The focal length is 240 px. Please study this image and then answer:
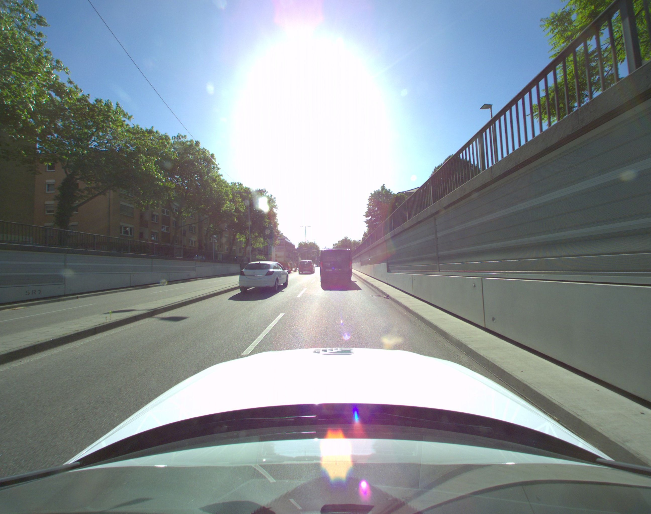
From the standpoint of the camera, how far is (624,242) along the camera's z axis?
2.31m

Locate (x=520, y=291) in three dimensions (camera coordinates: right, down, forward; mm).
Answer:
(2765, 509, 3541)

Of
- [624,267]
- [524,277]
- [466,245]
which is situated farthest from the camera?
[466,245]

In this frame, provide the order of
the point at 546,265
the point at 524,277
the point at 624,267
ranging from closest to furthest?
the point at 624,267 → the point at 546,265 → the point at 524,277

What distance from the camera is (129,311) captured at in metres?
6.56

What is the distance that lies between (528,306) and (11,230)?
35.2m

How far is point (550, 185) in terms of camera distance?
3.05 metres

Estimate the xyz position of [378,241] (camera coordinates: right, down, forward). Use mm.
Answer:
(2772, -805, 13840)

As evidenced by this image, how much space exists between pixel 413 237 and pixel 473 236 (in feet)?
11.7

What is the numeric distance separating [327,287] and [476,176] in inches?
365

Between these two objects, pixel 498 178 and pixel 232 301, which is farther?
pixel 232 301

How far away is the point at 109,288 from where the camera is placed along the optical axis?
1523cm

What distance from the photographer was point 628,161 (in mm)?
2249

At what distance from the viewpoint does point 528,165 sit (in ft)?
11.1

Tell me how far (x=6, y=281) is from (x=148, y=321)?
10.3 metres

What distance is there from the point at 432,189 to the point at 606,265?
5107 millimetres

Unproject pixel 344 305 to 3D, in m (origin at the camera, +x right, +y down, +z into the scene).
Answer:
(0.47, 1.59, 7.84)

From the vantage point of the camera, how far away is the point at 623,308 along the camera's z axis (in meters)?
2.29

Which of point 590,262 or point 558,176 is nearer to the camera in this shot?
point 590,262

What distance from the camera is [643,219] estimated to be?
216cm

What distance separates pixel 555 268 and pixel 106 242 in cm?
4136

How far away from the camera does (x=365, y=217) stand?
49585mm
